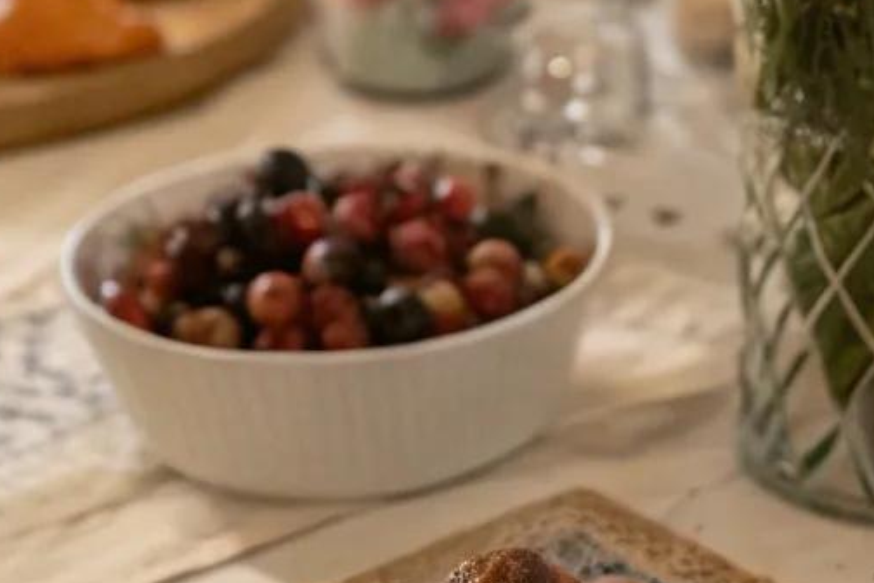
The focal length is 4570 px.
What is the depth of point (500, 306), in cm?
123.9
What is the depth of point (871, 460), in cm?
121.0
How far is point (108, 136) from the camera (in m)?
1.513
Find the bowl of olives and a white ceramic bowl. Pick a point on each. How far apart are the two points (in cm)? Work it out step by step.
Bowl of olives: pixel (339, 309), depth ≈ 122.2 cm
White ceramic bowl: pixel (339, 393), depth ≈ 120.3 cm
Offset in the image plane ≈ 2.0 cm
Depth offset = 122.2 − 120.3 = 1.9 cm
Total distance = √(offset in the image plane² + depth offset²) = √(2.0² + 1.9²) = 2.8 cm
